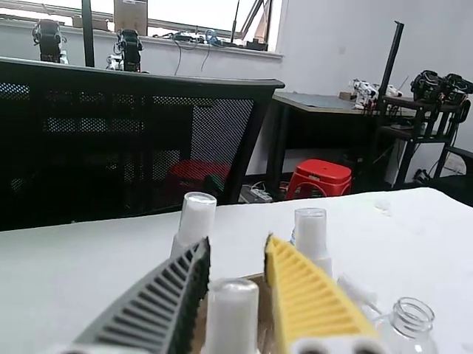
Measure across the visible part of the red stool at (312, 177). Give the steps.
Actual size ≈ 33.5 cm
Edges: (291, 179), (350, 176)
Size in pixels = sqrt((350 - 291)^2 + (179 - 176)^2) = 59 px
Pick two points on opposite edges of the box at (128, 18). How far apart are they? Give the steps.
Actual size ≈ 17.6 cm
Edges: (114, 18), (147, 18)
Size in pixels = 147 - 114 = 33 px
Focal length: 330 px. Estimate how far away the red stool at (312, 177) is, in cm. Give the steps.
Depth = focal length * actual size / size in pixels = 330 * 33.5 / 59 = 187.4 cm
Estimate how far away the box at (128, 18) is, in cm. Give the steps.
Depth = focal length * actual size / size in pixels = 330 * 17.6 / 33 = 176.0 cm
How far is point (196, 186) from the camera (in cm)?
64.9
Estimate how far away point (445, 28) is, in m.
2.461
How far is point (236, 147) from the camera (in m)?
0.647
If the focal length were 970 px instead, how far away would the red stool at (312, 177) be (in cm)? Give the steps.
Depth = focal length * actual size / size in pixels = 970 * 33.5 / 59 = 550.8 cm
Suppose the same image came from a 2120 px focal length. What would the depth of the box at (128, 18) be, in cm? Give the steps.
Depth = focal length * actual size / size in pixels = 2120 * 17.6 / 33 = 1130.7 cm
